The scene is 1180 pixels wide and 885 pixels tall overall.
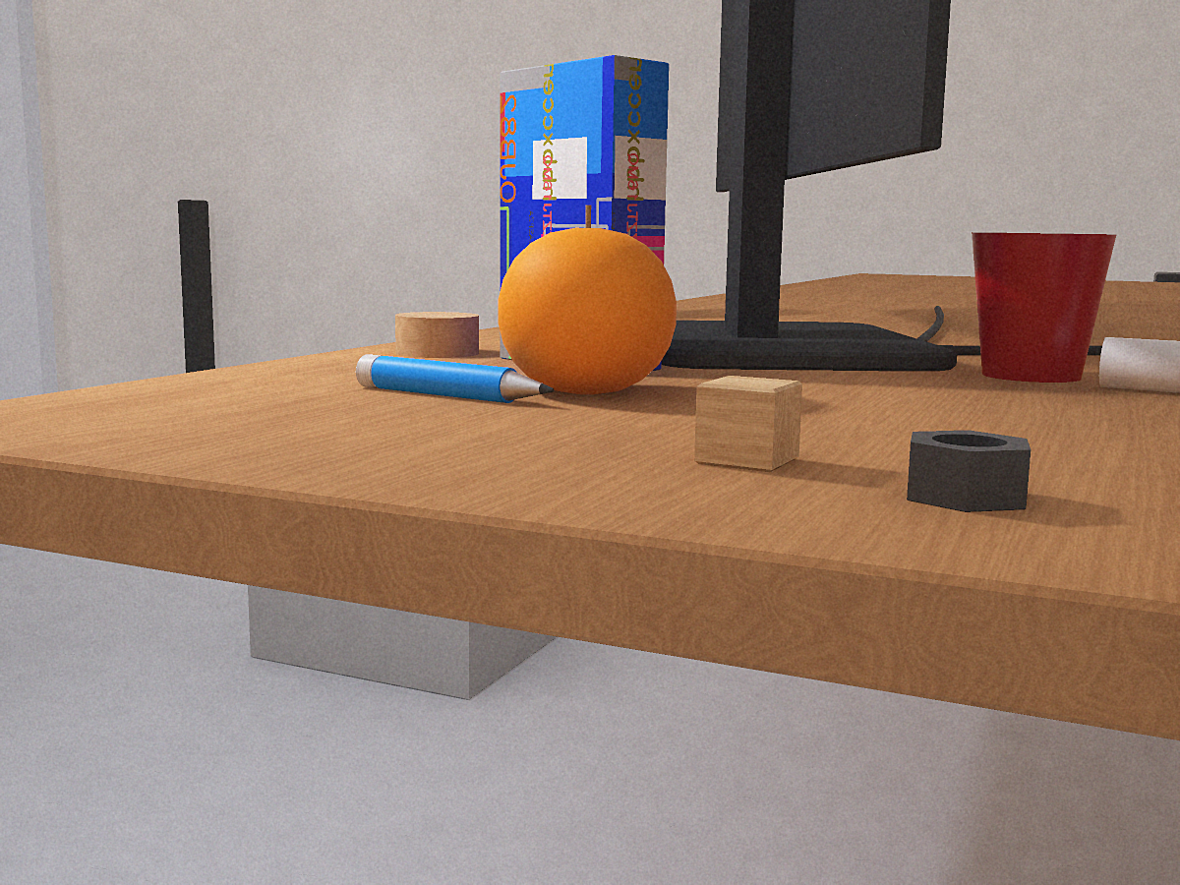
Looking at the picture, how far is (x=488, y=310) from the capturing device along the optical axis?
3308 mm

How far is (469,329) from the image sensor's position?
68.8 cm

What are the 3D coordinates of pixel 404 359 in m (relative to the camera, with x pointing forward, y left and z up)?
(0.537, 0.084, 0.038)

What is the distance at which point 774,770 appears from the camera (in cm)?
156.9

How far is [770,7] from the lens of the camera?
689 millimetres

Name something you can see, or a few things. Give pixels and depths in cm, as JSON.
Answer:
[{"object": "cube", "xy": [747, 423], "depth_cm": 37.3}, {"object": "marker", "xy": [446, 379], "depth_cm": 51.8}]

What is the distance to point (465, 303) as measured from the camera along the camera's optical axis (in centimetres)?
329.8

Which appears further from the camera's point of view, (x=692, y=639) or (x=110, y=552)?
(x=110, y=552)

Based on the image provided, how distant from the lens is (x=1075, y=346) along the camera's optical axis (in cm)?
60.5

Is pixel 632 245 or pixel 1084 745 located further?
pixel 1084 745

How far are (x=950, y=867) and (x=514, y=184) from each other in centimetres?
102.7

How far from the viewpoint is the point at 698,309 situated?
3.684 feet

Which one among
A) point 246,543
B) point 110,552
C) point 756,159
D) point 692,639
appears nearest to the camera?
point 692,639

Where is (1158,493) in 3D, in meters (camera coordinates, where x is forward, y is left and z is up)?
(0.352, -0.169, -0.015)

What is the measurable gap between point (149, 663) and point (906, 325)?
1.44 m

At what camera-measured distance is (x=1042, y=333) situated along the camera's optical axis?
601 mm

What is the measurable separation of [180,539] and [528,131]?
359 mm

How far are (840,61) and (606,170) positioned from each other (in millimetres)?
126
